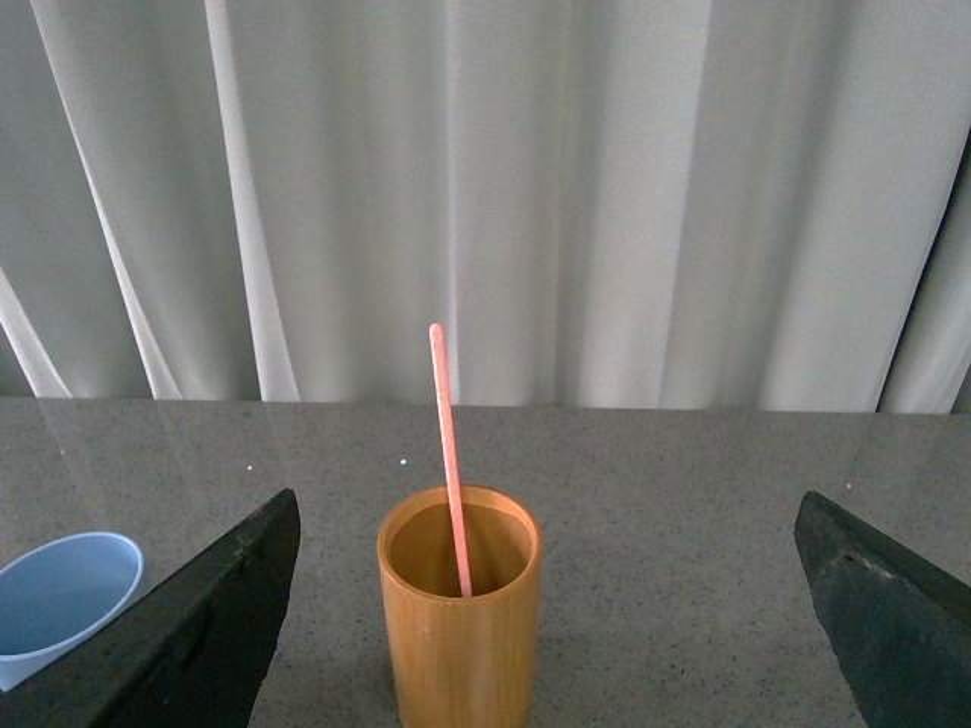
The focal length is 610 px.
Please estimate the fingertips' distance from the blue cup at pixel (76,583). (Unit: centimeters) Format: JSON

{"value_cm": 36.2}

